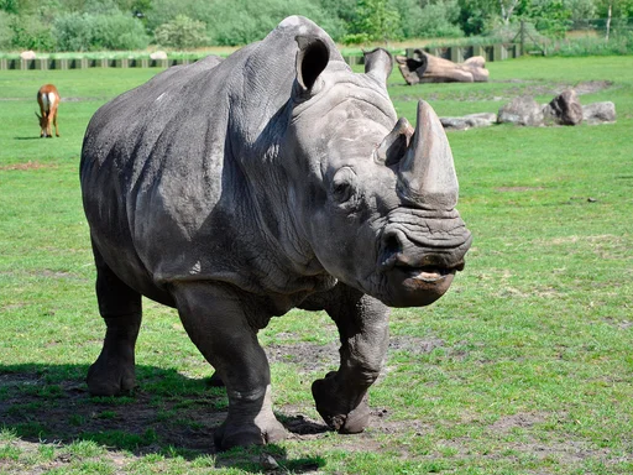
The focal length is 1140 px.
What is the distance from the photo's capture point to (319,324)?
8470 mm

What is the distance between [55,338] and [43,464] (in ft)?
9.93

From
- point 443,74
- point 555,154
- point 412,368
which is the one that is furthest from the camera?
point 443,74

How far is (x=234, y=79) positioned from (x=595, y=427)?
2.48m

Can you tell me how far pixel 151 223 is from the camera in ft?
17.9

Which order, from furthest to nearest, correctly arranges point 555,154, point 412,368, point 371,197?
point 555,154 > point 412,368 > point 371,197

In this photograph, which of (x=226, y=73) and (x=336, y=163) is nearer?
(x=336, y=163)

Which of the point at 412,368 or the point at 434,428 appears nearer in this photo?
the point at 434,428

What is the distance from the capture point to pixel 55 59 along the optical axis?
60338 mm

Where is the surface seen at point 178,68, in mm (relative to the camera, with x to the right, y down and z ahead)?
(-821, -1005, 6790)

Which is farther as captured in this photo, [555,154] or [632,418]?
[555,154]

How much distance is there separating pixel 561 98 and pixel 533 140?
2.24m

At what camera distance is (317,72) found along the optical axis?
496cm

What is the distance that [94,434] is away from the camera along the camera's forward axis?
18.9ft

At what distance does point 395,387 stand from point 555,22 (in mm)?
57703

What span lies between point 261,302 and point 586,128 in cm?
1963

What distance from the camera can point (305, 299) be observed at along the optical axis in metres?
5.63

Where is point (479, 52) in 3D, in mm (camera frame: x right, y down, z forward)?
(7425, -8442, 52020)

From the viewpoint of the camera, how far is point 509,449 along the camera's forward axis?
5.33 metres

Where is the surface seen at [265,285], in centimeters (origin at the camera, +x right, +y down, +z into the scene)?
(-24, 22, 530)

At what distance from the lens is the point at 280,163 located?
5.06 m

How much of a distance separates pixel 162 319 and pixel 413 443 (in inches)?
152

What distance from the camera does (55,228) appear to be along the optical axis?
45.2 ft
